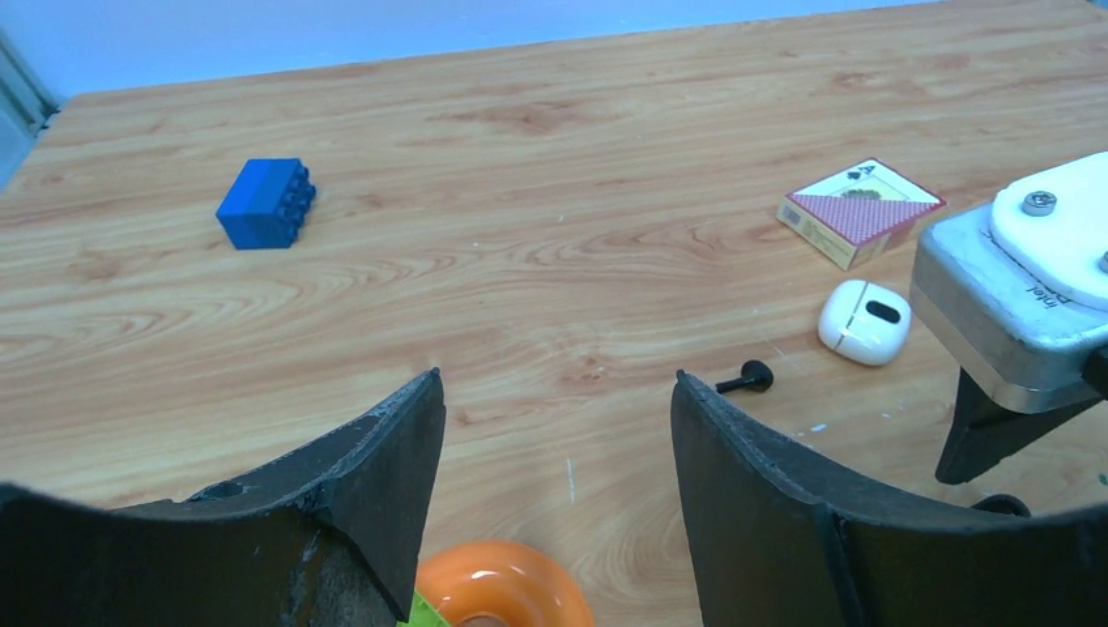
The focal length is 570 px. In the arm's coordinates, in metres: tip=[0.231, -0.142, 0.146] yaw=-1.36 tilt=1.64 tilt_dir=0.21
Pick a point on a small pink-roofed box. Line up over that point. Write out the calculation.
Small pink-roofed box: at (860, 212)
Spot straight below the gripper: (563, 564)
Offset right in the picture: about 0.197 m
Offset up in the picture: about 0.221 m
Picture right, in the arm's axes = (cos(yaw), sin(yaw)) = (cos(-1.36), sin(-1.36)) = (0.209, -0.978)
Picture up, in the arm's axes = (-sin(yaw), cos(yaw)) = (0.978, 0.209)
Move = offset right * picture right + offset up * picture up = 0.197 * (0.209, -0.978) + 0.221 * (0.978, 0.209) = (0.257, -0.146) m
Goal = tip + move = (0.231, -0.142) + (0.257, -0.146) = (0.488, -0.288) m
Length of the move = sqrt(0.257^2 + (-0.146)^2) = 0.296 m
Lined up before moving (within 0.02 m)? 0.296 >= 0.02, so no
